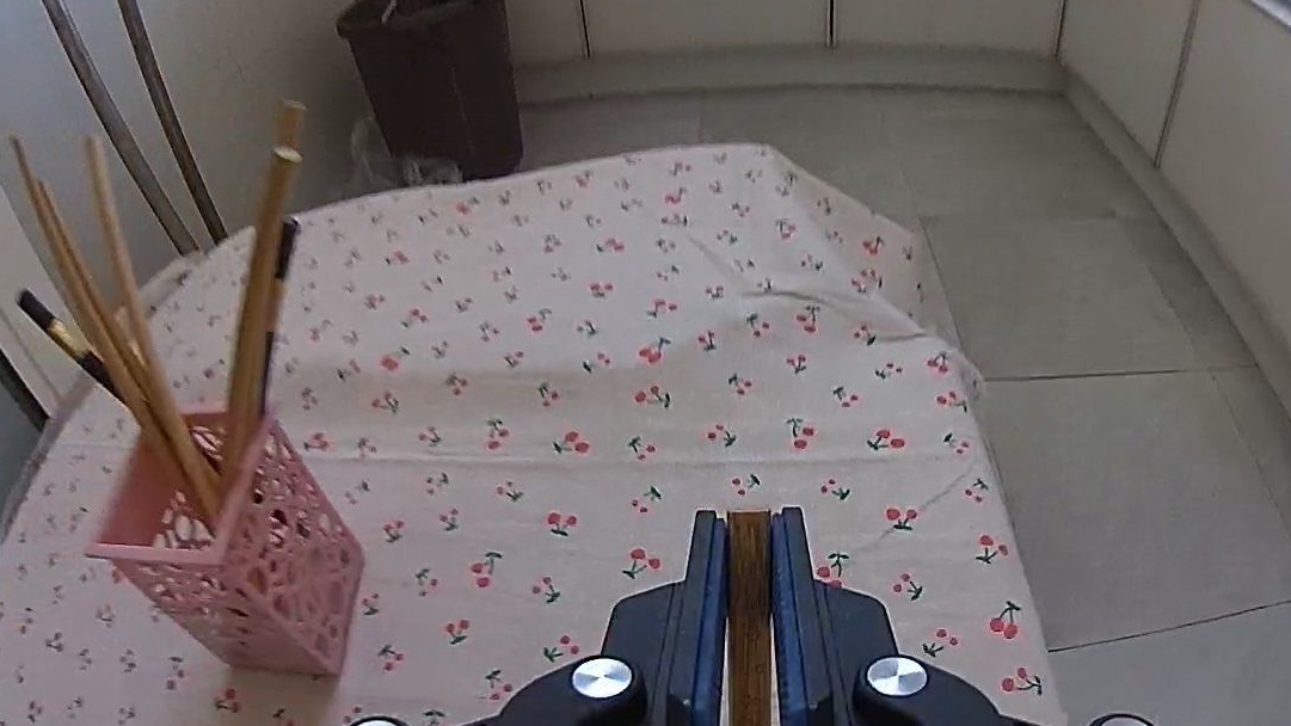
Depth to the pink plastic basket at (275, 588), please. approx. 226 mm
